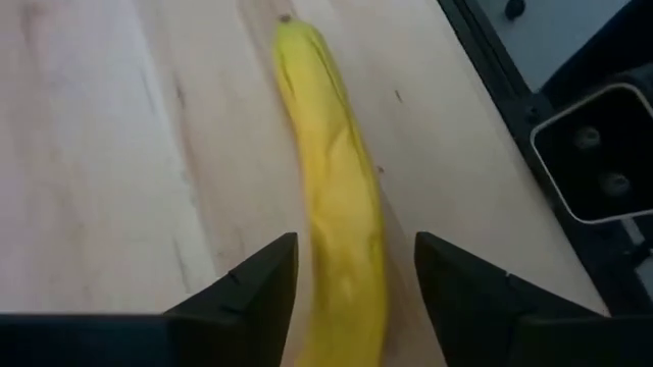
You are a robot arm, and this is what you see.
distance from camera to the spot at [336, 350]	9.7 cm
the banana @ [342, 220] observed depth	10.0 cm
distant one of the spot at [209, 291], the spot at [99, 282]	The spot at [99, 282]
